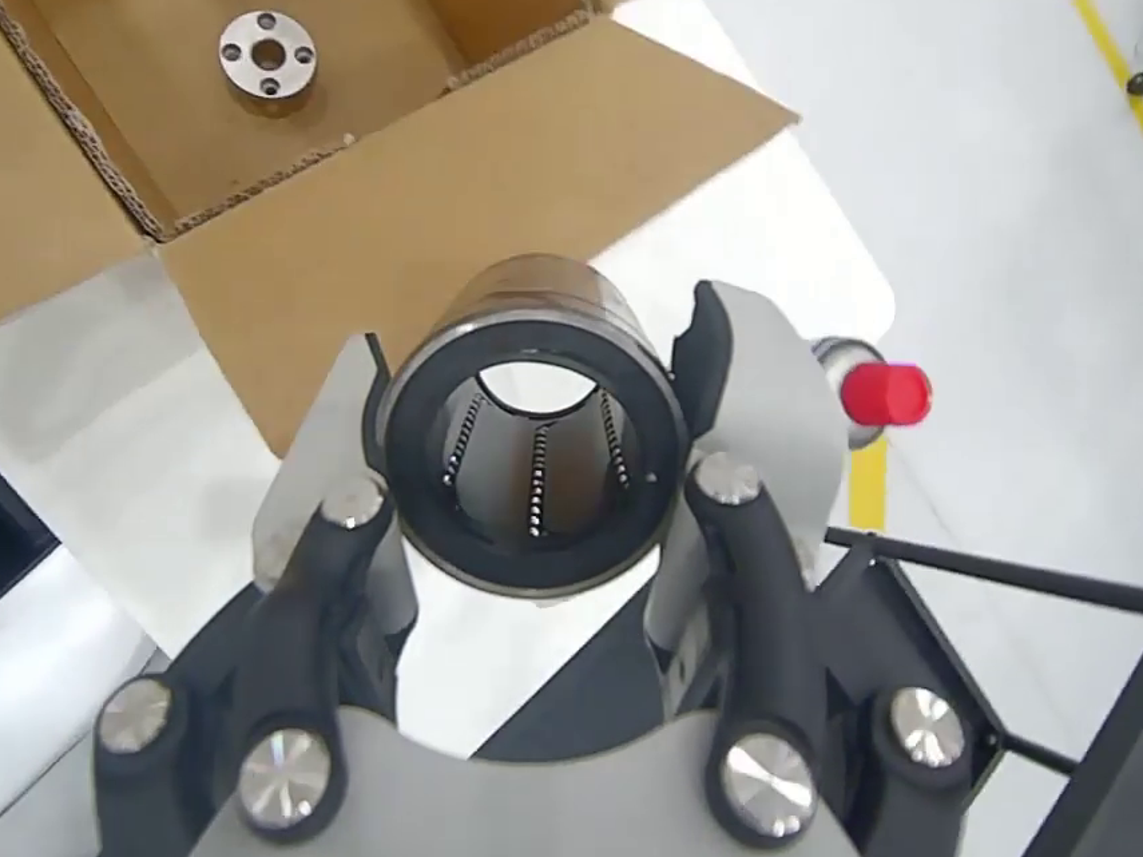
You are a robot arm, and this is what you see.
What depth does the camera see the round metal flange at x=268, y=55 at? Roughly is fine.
About 15 in from the camera.

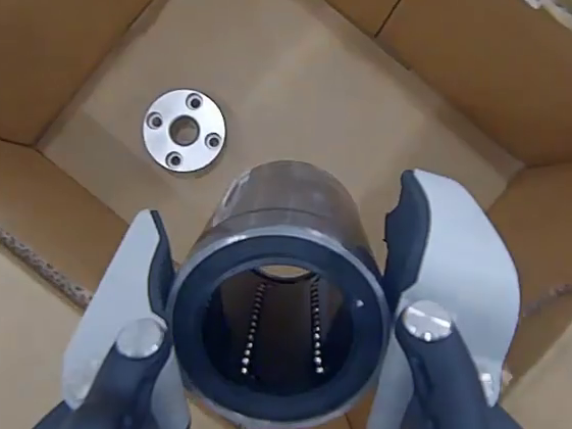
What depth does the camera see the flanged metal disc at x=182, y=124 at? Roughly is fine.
About 13 in from the camera.

